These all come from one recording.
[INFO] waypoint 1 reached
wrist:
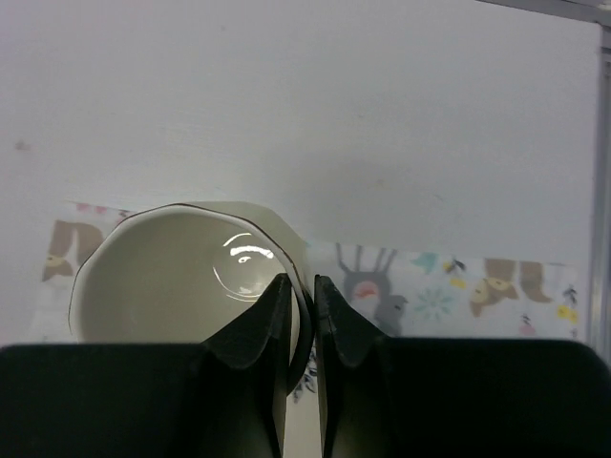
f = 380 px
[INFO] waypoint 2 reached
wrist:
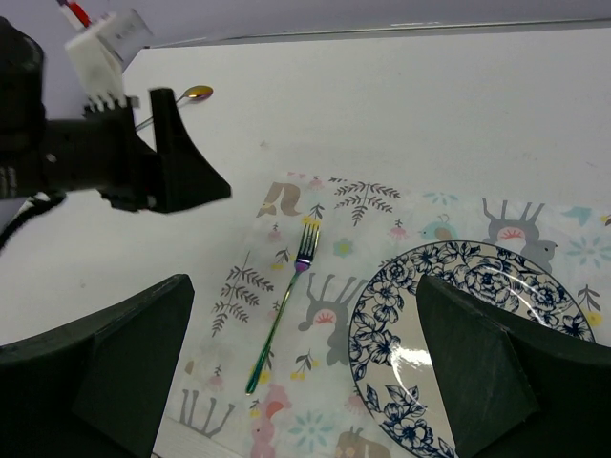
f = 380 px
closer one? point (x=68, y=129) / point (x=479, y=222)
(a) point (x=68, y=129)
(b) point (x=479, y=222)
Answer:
a
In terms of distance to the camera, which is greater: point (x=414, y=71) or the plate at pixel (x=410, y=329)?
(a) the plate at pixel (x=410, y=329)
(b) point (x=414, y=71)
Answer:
b
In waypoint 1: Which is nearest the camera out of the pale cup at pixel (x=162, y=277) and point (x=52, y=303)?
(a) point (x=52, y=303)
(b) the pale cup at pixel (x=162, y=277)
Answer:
b
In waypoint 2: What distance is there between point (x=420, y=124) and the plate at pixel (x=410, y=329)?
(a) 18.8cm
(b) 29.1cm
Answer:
b
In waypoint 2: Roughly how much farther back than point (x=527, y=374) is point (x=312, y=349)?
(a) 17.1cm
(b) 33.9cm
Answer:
b
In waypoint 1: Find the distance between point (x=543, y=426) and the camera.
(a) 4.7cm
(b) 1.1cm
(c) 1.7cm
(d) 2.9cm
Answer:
d
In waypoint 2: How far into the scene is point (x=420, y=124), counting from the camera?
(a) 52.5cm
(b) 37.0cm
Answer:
a
